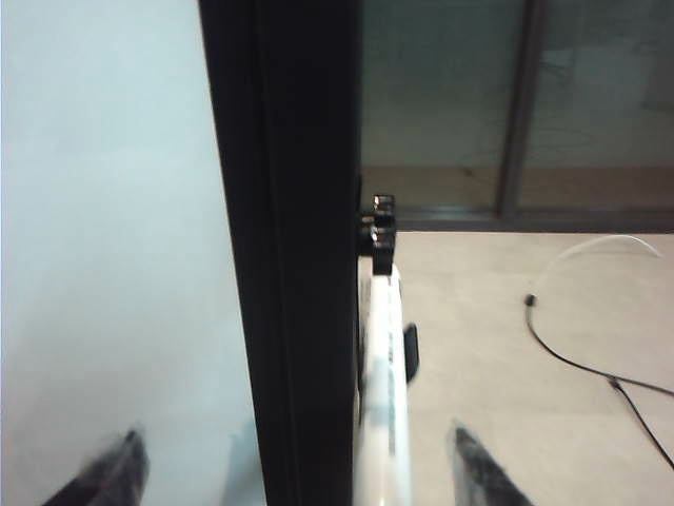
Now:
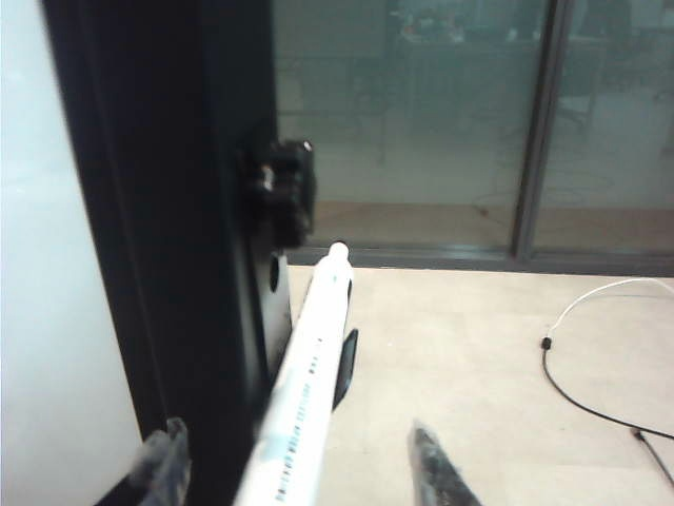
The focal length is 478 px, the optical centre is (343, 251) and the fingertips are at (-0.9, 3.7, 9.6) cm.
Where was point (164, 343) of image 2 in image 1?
[297, 348]
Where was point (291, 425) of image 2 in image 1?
[387, 400]
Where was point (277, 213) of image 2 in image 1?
[378, 253]
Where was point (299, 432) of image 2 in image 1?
[392, 405]
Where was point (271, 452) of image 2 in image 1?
[378, 420]
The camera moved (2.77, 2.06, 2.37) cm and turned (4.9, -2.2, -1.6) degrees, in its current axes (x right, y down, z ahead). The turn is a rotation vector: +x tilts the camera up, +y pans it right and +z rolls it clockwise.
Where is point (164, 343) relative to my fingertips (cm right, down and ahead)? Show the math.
Same point in image 1: (297, 348)
Lens distortion: small
Corrected for the turn = (297, 348) rotated by (-4.9, 2.2, 1.6) degrees = (311, 390)
Disparity in x = 311 − 164 = 147 px
Pixels from centre = 311 − 343 = -32 px
Depth = (focal length × move right − pixels from centre × move ahead) ÷ disparity = (478 × 2.77 − (-32) × 2.37) ÷ 147 = (1324.06 − (-75.84)) ÷ 147 = 1399.9 ÷ 147 = 9.5 cm
Right of the camera = (x − centre x) × depth ÷ focal length = (164 − 343) × 9.5 ÷ 478 = -3.6 cm
Down from the camera = (y − centre y) × depth ÷ focal length = (343 − 251) × 9.5 ÷ 478 = 1.8 cm
From the fingertips = (right, down, depth) − fingertips = (-3.6, 1.8, 9.5) − (-0.9, 3.7, 9.6) = (-2.7, -1.9, -0.1) cm
Between the fingers? maybe
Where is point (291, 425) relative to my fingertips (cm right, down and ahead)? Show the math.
Same point in image 1: (387, 400)
Lens distortion: small
Corrected for the turn = (387, 400) rotated by (-4.9, 2.2, 1.6) degrees = (402, 448)
Disparity in x = 402 − 291 = 111 px
Pixels from centre = 402 − 343 = 59 px
Depth = (focal length × move right − pixels from centre × move ahead) ÷ disparity = (478 × 2.77 − 59 × 2.37) ÷ 111 = (1324.06 − 139.83) ÷ 111 = 1184.23 ÷ 111 = 10.7 cm
Right of the camera = (x − centre x) × depth ÷ focal length = (291 − 343) × 10.7 ÷ 478 = -1.2 cm
Down from the camera = (y − centre y) × depth ÷ focal length = (425 − 251) × 10.7 ÷ 478 = 3.9 cm
From the fingertips = (right, down, depth) − fingertips = (-1.2, 3.9, 10.7) − (-0.9, 3.7, 9.6) = (-0.3, 0.2, 1.1) cm
Between the fingers? maybe
